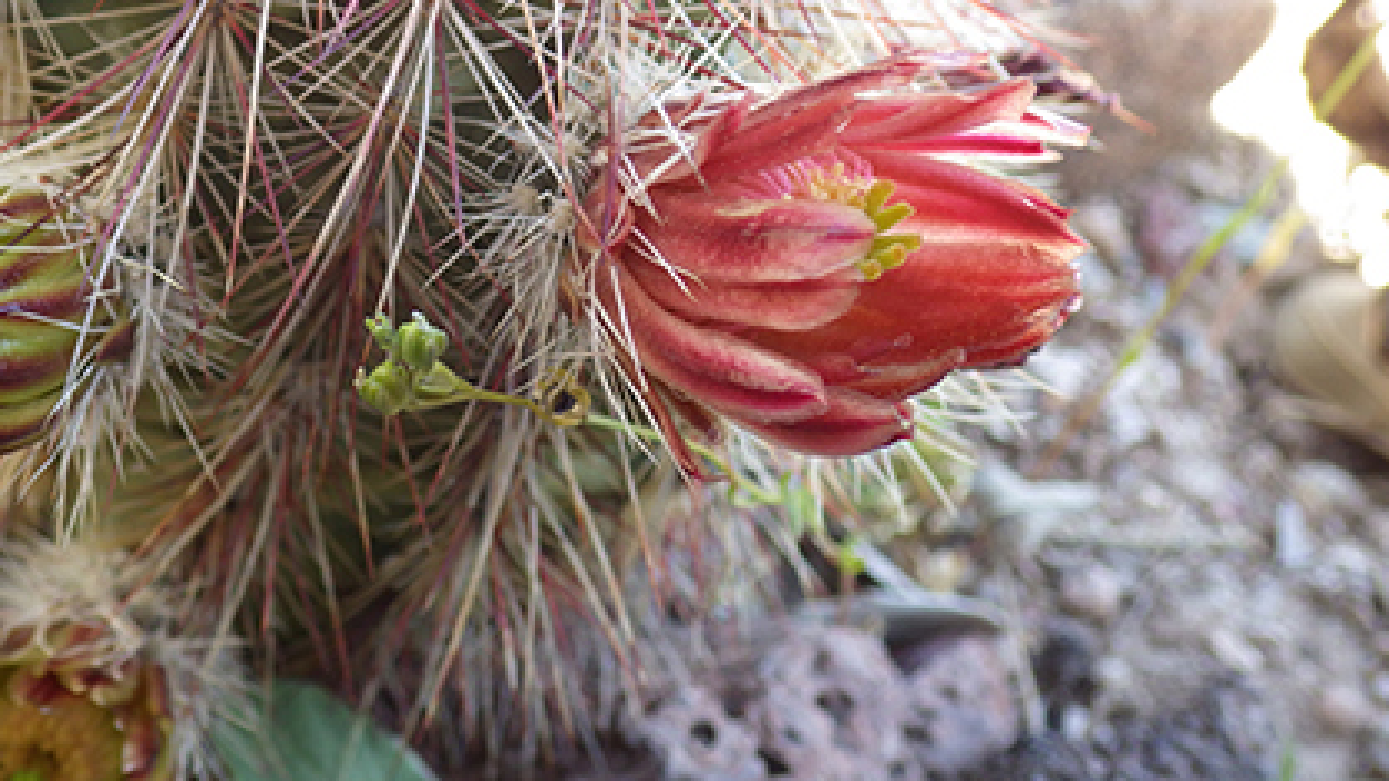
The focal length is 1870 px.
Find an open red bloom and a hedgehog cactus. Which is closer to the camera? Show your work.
Open red bloom: pixel (829, 254), depth ≈ 11.7 cm
Hedgehog cactus: pixel (407, 124), depth ≈ 13.9 cm
Comparison: 11.7 < 13.9
Closer to the camera: open red bloom
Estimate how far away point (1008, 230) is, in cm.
12.1
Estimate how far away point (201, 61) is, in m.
0.14
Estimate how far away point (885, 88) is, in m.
0.12
